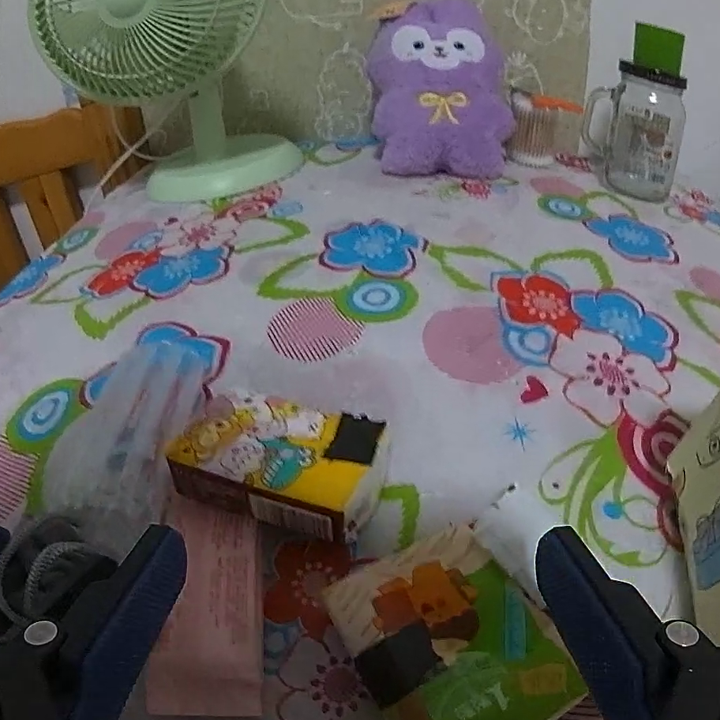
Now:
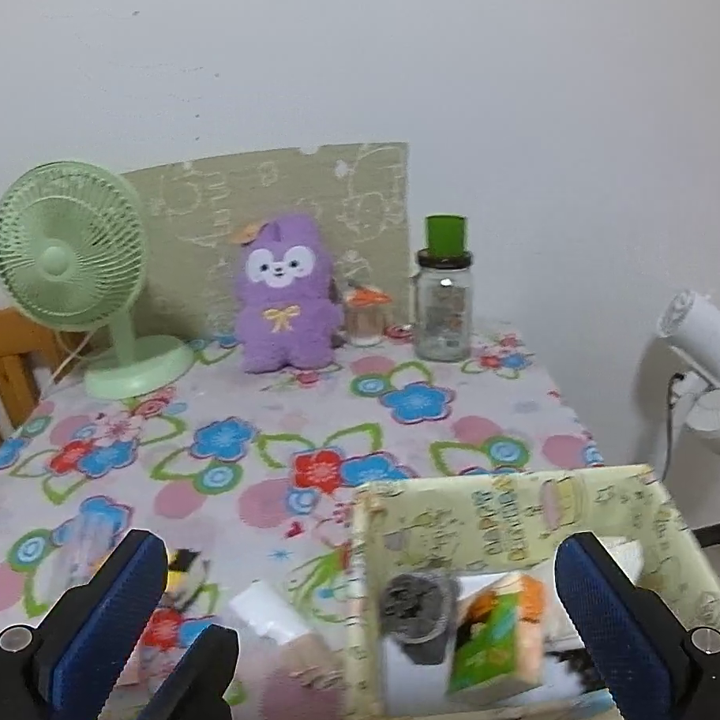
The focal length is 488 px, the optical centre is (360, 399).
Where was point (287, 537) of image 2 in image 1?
[523, 402]
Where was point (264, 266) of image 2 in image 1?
[417, 44]
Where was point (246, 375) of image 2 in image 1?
[386, 177]
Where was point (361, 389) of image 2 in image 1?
[554, 210]
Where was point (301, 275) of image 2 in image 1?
[470, 59]
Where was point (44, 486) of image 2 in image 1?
[78, 313]
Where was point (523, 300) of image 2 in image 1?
[704, 157]
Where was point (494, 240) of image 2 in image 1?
hidden
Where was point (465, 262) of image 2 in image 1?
[679, 83]
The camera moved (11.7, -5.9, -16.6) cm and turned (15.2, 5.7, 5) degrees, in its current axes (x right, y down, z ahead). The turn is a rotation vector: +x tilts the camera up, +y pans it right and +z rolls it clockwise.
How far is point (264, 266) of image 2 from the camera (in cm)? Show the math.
Match in image 1: (417, 44)
Lens distortion: too large to triangulate
Depth: about 62.7 cm
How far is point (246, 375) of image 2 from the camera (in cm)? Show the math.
Match in image 1: (386, 177)
Lens distortion: too large to triangulate
Depth: about 64.0 cm
